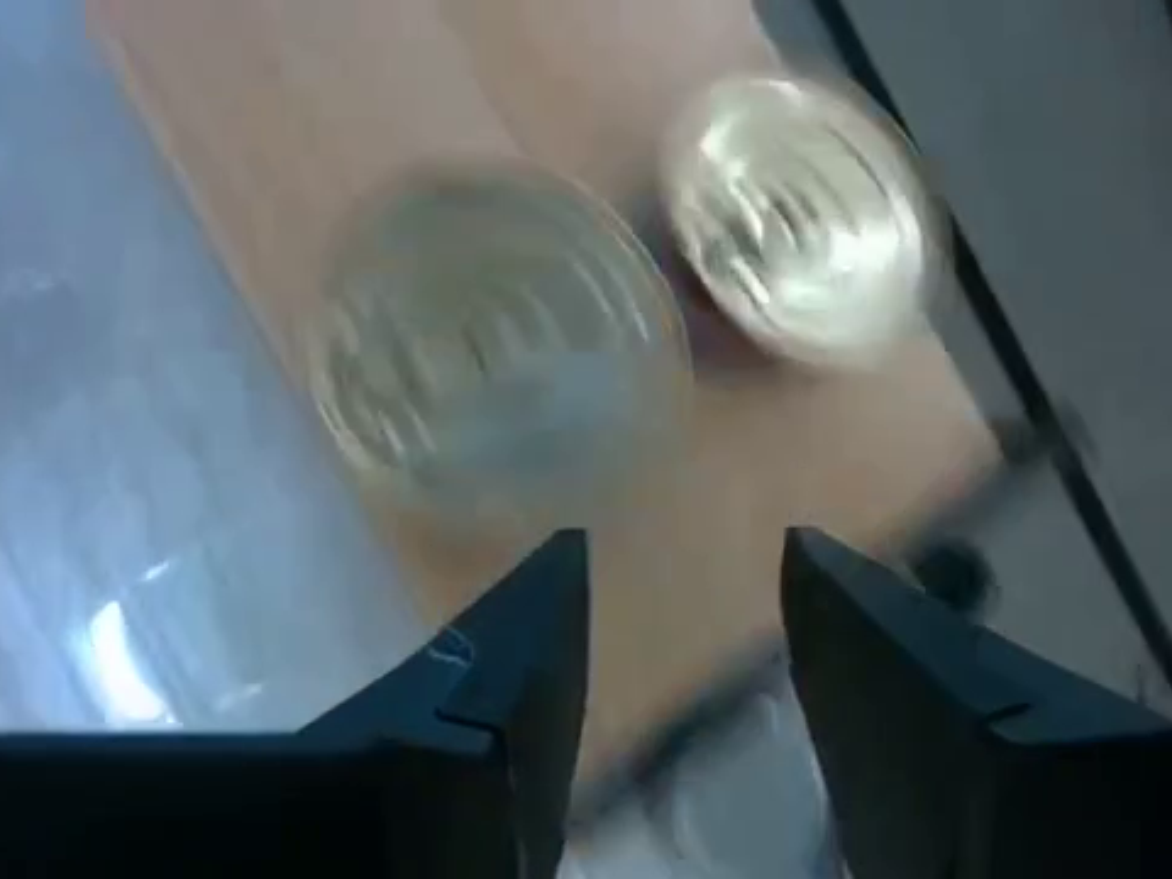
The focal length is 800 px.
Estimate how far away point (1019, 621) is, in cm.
149.2
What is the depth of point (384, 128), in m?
0.217
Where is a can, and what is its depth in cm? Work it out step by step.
Pixel: (809, 223)
Endpoints: (720, 83), (892, 341)
Size in the image = sqrt((892 - 720)^2 + (341 - 83)^2) = 310 px
Physical size: about 8.6 cm
Distance = focal length * physical size / size in the image = 800 * 8.6 / 310 = 22.2 cm
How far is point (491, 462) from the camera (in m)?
0.209
